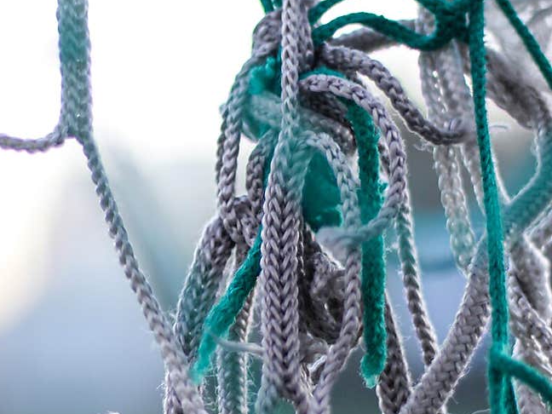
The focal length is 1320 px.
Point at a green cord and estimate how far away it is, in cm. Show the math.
Position in the image: (227, 310)
Opposite edges: (193, 382), (260, 231)
Size in the image = √((260 − 193)² + (382 − 231)²) = 165 px
Real size ≈ 3.4 cm
Distance = focal length × real size / size in the image = 1320 × 3.4 / 165 = 27.2 cm
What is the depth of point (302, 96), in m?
0.27
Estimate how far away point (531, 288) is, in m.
0.30
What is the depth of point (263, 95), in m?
0.28
